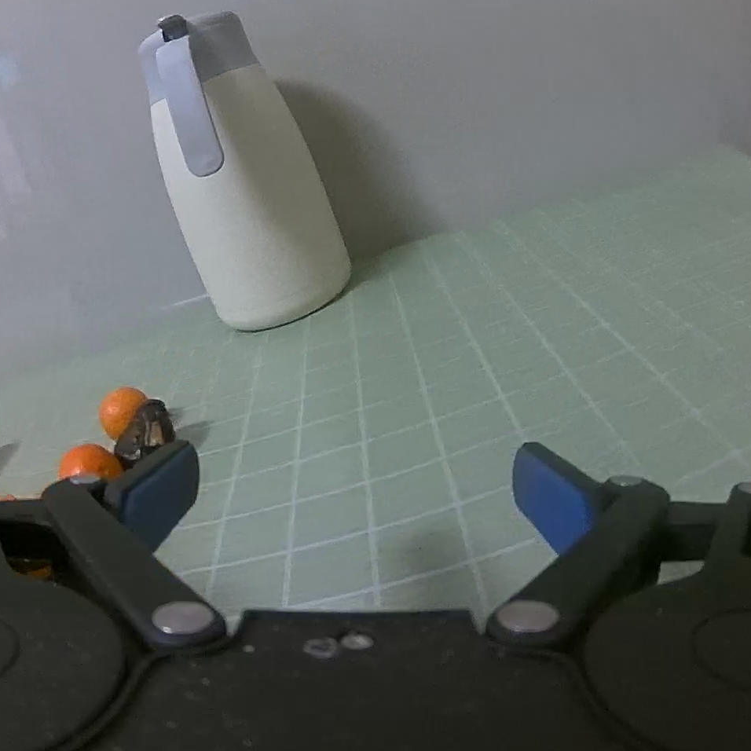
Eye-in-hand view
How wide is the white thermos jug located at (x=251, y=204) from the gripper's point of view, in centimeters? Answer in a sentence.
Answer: The estimated width of the white thermos jug located at (x=251, y=204) is 11.9 cm.
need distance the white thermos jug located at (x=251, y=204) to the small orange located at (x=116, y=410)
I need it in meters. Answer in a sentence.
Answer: The distance of the white thermos jug located at (x=251, y=204) from the small orange located at (x=116, y=410) is about 0.189 m.
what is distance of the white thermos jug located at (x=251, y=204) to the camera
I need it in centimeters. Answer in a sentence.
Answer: Seen from the camera, the white thermos jug located at (x=251, y=204) lies at a depth of 44.5 cm.
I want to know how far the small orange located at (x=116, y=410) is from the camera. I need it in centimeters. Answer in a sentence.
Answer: The camera is separated from the small orange located at (x=116, y=410) by 35.8 cm.
